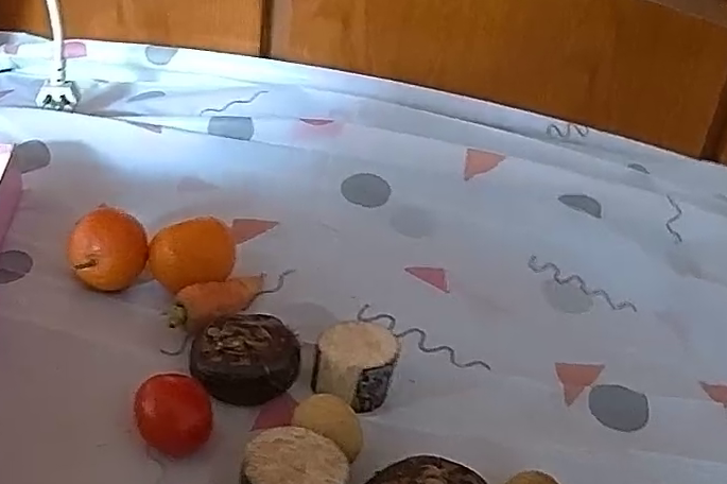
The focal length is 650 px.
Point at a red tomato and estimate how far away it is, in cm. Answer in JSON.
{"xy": [174, 414], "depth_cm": 22.2}
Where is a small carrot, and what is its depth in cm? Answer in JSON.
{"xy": [220, 297], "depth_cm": 28.2}
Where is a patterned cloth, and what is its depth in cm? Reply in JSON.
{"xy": [681, 417], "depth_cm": 27.9}
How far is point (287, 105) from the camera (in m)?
0.472
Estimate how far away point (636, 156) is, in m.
0.486
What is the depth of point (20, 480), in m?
0.206
